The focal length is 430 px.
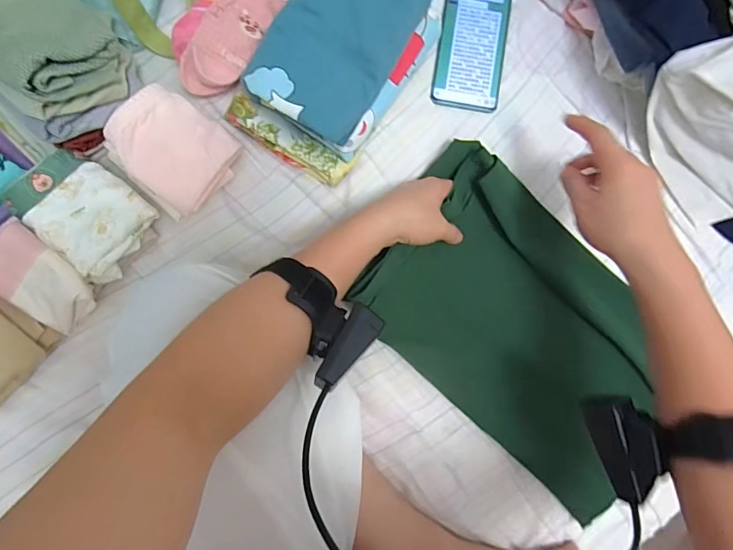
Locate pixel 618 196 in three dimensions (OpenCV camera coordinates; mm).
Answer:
(189, -60, 332)

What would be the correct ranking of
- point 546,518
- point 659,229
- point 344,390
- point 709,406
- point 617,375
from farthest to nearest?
point 546,518 > point 617,375 > point 344,390 > point 659,229 > point 709,406

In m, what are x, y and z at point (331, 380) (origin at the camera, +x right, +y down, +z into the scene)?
(-0.027, 0.079, 0.329)

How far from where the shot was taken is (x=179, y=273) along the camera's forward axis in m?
0.35

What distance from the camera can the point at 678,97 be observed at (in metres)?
0.41

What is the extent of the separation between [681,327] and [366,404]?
0.29 m

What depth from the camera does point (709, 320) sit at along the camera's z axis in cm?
29.7

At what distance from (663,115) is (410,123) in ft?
0.82

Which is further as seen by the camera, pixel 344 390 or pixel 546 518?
pixel 546 518

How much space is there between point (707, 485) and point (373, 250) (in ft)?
0.87

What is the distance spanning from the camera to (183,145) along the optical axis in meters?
0.40

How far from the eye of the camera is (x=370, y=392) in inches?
18.42

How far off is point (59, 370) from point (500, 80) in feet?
1.84

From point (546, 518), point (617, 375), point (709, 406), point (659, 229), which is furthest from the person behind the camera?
point (546, 518)

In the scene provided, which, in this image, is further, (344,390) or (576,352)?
(576,352)

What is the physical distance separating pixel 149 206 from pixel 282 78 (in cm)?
17.5

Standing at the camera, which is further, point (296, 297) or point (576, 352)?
point (576, 352)

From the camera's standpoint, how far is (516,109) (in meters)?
0.48

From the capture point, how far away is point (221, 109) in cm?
44.0

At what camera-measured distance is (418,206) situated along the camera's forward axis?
0.39 metres

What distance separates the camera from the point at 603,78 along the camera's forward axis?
0.48 metres

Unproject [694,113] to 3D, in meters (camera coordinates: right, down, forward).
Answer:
(0.308, -0.154, 0.414)

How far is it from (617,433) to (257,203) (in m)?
0.37
